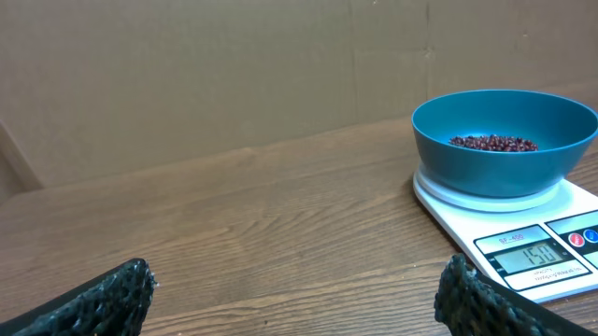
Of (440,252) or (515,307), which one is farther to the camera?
(440,252)

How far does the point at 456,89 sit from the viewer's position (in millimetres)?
616

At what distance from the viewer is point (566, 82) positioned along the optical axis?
0.628 m

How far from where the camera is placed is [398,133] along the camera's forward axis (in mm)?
553

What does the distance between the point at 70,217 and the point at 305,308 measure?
0.438 meters

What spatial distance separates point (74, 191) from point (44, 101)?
172 millimetres

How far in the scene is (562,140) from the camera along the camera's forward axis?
1.055ft

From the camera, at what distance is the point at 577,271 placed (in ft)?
0.809

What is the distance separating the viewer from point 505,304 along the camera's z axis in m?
0.068

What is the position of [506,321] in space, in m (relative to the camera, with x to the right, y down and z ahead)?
(0.047, 0.034, 0.068)

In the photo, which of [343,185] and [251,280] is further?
[343,185]

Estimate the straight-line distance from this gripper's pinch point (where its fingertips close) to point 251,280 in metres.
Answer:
0.240

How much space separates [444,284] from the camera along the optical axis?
0.097 m

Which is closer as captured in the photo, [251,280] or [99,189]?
[251,280]

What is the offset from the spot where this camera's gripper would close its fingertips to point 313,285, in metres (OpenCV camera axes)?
(0.014, 0.080, 0.202)

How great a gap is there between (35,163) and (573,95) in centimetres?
103.8

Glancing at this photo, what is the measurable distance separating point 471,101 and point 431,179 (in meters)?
0.131

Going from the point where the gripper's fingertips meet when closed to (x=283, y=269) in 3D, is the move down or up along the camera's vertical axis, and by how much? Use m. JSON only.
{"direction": "down", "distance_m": 0.072}

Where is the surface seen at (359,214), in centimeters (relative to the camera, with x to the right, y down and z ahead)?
(7.3, 5.6, 37.8)

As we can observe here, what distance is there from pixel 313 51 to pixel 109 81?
0.368 metres

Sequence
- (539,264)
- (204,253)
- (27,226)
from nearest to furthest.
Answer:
1. (539,264)
2. (204,253)
3. (27,226)

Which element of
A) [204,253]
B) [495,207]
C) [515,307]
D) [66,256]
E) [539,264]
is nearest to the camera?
[515,307]

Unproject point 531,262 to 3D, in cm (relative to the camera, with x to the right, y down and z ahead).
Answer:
(19.9, 8.1, 25.9)

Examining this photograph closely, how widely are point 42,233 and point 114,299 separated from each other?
1.717 feet

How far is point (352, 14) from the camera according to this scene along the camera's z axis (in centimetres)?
53.0

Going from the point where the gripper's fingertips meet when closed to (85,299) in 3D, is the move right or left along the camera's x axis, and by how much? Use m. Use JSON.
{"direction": "left", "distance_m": 0.048}

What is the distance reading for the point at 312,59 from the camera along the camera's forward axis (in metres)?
0.558
